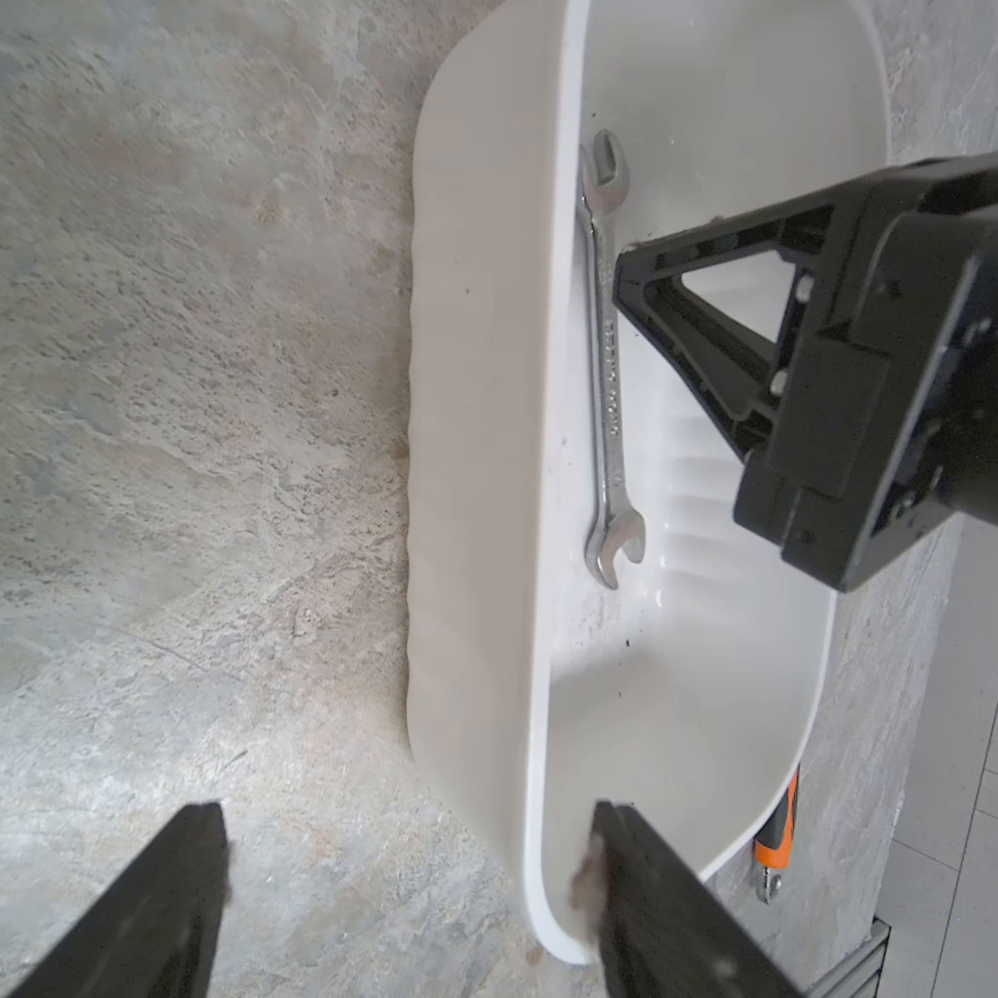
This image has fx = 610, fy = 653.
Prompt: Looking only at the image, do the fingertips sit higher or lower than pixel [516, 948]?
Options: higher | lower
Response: higher

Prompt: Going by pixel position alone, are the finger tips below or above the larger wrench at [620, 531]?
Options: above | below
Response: below

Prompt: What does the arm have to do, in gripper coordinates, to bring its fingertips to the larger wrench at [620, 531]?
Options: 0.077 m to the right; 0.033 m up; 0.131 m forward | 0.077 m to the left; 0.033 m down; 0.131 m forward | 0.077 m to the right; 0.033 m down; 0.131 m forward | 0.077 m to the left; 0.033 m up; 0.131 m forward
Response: 0.077 m to the right; 0.033 m down; 0.131 m forward

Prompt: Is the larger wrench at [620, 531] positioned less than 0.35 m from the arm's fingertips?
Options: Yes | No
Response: Yes

